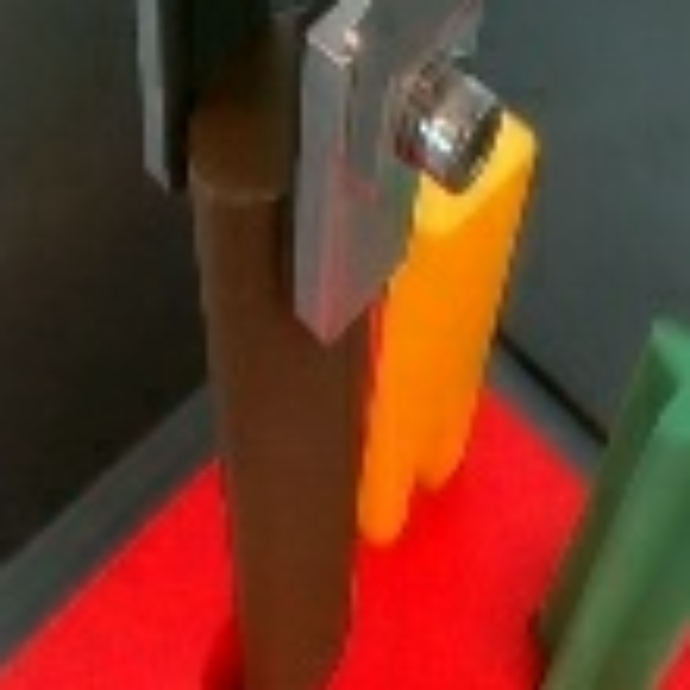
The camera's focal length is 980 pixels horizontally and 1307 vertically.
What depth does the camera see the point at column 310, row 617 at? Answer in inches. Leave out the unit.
9.1
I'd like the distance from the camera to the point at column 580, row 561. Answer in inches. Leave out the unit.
10.3
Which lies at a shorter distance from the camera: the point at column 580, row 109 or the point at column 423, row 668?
point at column 423, row 668
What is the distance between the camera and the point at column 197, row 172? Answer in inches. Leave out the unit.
5.7
